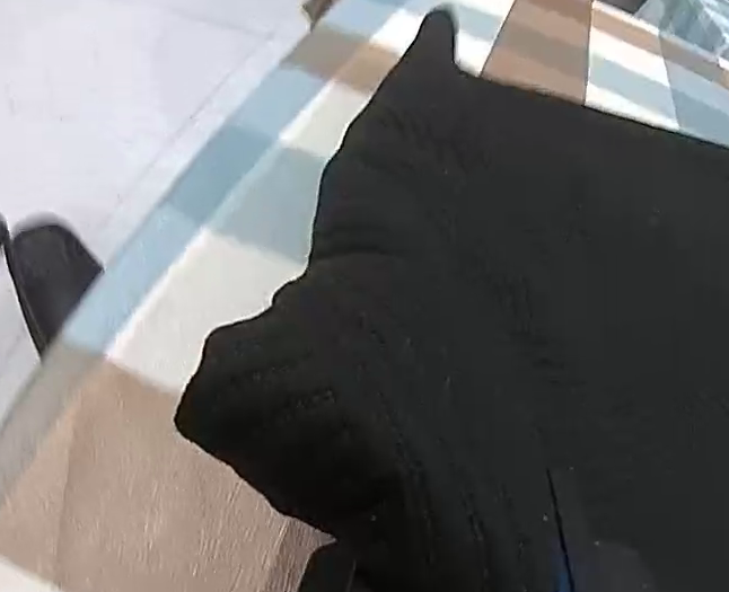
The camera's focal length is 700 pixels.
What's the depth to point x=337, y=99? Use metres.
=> 0.329
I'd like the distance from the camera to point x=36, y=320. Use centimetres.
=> 80.6
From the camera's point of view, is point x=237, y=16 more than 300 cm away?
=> Nope
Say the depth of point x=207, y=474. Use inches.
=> 6.8
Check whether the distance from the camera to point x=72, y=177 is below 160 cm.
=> Yep
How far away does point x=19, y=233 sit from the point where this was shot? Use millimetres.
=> 904
